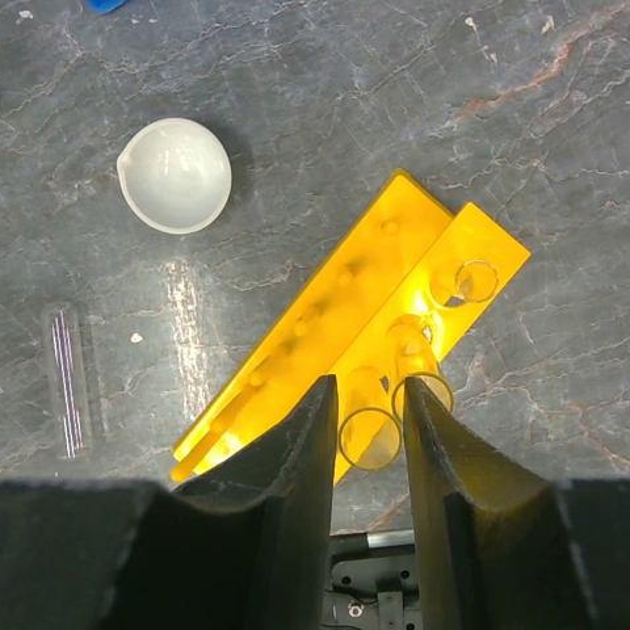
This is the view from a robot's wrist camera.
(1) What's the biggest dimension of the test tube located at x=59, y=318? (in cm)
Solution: 10.4
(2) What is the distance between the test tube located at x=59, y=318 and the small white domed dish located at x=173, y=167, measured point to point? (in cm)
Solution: 12.3
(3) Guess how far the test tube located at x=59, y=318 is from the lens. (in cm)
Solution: 32.5
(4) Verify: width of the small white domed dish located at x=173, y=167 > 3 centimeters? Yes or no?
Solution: Yes
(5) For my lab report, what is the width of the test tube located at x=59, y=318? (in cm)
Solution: 2.3
